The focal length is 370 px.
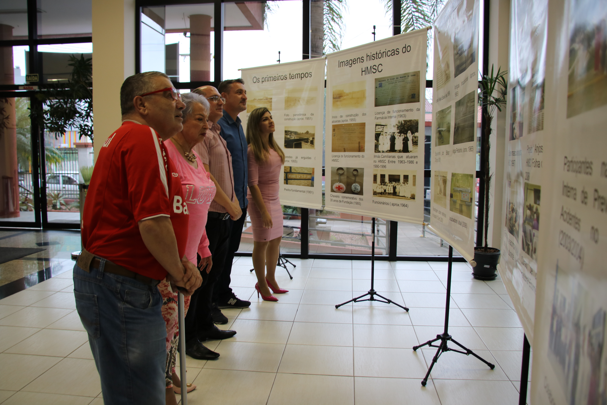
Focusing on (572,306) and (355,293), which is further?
(355,293)

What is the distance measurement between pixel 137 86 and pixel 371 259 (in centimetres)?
407

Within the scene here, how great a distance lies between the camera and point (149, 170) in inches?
44.8

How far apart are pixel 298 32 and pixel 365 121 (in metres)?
2.32

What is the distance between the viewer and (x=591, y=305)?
45cm

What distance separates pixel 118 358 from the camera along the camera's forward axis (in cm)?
119

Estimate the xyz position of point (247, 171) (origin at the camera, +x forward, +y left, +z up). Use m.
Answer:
(3.15, 0.47, 0.26)

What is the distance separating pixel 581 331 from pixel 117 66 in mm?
5588

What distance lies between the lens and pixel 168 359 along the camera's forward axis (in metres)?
1.79

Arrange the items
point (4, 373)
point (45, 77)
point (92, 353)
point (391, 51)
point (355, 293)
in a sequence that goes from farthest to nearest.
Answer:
point (45, 77) → point (355, 293) → point (391, 51) → point (4, 373) → point (92, 353)

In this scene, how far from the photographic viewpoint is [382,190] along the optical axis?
10.4ft

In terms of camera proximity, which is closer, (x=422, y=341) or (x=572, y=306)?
(x=572, y=306)

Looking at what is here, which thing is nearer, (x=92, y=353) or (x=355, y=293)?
(x=92, y=353)

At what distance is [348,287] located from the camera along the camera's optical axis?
3.88 metres

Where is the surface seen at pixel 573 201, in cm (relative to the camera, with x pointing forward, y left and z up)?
(53, -38, 0)

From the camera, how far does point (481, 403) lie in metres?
1.98

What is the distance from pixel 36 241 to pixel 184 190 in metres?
5.57

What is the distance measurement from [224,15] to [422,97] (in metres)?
3.47

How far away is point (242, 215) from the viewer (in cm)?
292

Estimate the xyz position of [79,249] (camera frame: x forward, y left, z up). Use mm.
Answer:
(5340, 3197, -678)

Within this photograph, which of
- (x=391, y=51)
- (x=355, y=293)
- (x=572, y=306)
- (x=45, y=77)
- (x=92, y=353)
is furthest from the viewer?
(x=45, y=77)

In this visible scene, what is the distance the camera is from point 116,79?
4906 millimetres

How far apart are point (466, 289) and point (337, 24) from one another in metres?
3.57
